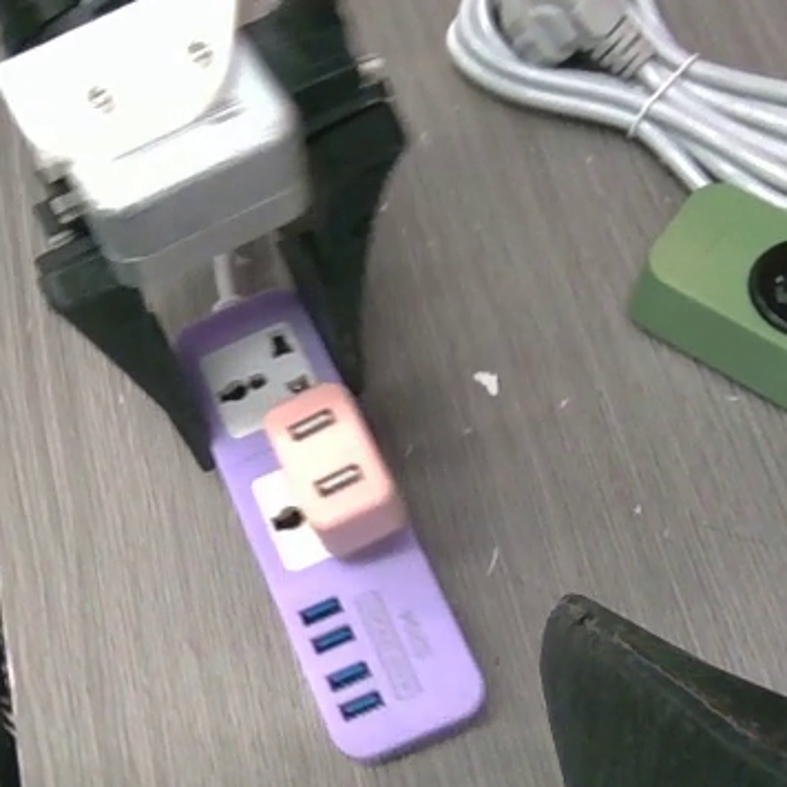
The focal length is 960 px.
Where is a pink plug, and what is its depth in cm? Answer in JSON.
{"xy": [337, 471], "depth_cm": 25.9}
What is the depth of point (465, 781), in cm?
30.4
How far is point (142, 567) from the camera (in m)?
0.344
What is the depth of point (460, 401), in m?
0.339
